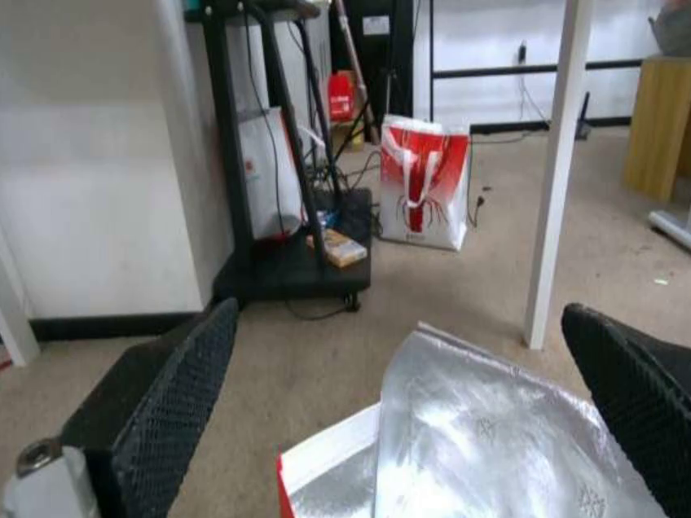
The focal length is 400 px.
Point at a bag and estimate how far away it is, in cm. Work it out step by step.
Location: (424, 157)
Endpoints: (380, 181), (466, 184)
Size in pixels = √((466 - 380)² + (184 - 181)²) = 86 px
Real size ≈ 28.0 cm
Depth = focal length × real size / size in pixels = 400 × 28.0 / 86 = 130.2 cm
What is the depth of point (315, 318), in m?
1.028
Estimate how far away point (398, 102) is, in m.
2.671
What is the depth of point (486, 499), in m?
0.385
